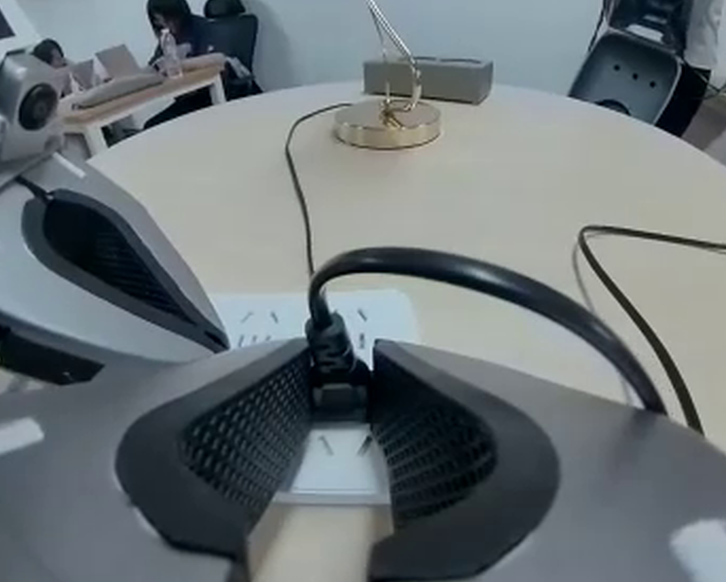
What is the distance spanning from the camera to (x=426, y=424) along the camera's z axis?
9.1 centimetres

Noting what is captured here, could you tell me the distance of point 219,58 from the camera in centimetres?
114.7

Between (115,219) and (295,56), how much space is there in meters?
2.025

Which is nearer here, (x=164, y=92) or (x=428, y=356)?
(x=428, y=356)

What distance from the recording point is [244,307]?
0.154 meters

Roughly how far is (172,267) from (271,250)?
0.109 metres

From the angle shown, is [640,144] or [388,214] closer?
[388,214]

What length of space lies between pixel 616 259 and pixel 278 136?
414mm

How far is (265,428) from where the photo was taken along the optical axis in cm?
9.5

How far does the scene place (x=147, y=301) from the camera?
4.53 inches

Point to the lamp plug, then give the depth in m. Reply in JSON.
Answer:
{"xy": [339, 377], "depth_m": 0.117}

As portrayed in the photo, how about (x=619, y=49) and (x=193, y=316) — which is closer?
(x=193, y=316)

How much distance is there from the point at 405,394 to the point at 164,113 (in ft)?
6.269

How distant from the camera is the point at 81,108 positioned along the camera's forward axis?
0.739 m

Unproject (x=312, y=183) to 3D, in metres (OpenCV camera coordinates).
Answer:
(-0.050, -0.104, 0.297)

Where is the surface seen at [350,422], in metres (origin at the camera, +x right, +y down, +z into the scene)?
(-0.005, 0.051, 0.125)

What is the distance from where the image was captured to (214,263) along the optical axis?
0.222 meters

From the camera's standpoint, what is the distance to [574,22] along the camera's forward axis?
1.033 m
